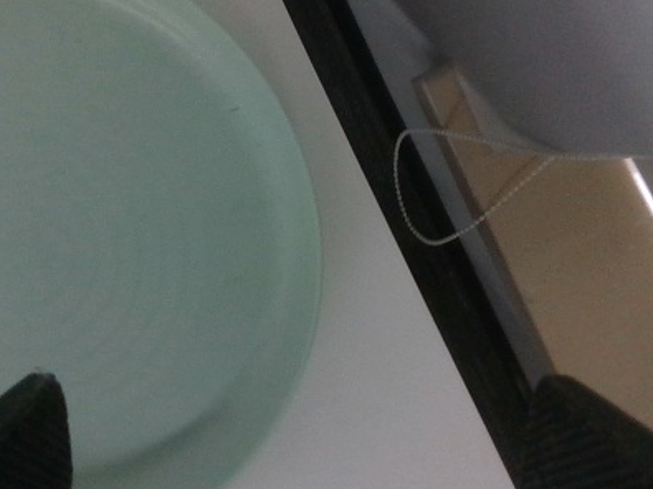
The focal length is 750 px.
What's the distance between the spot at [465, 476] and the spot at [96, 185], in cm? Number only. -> 16
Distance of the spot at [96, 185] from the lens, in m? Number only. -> 0.23
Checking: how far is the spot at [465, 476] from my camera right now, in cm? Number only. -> 26
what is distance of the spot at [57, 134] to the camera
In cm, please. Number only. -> 22
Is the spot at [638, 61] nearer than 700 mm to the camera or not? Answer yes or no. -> Yes
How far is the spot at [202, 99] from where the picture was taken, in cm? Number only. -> 23
